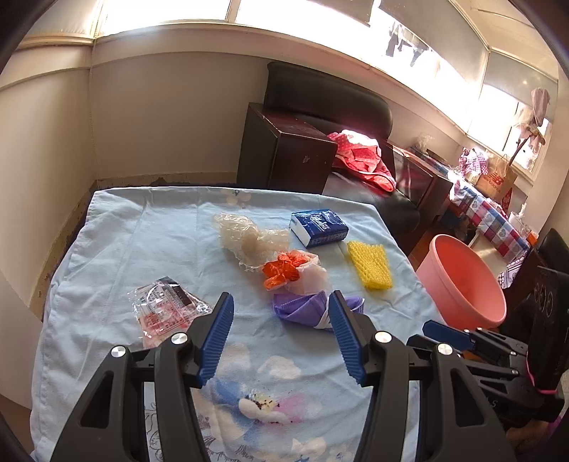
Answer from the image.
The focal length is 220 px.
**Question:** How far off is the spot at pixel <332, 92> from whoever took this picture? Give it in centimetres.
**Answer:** 94.3 cm

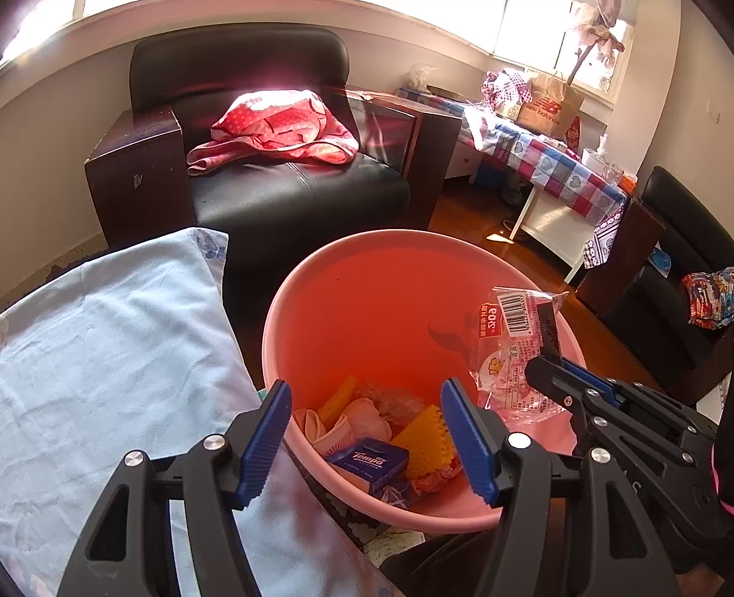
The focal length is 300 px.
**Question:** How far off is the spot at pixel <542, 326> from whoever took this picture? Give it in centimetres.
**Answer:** 14.9 cm

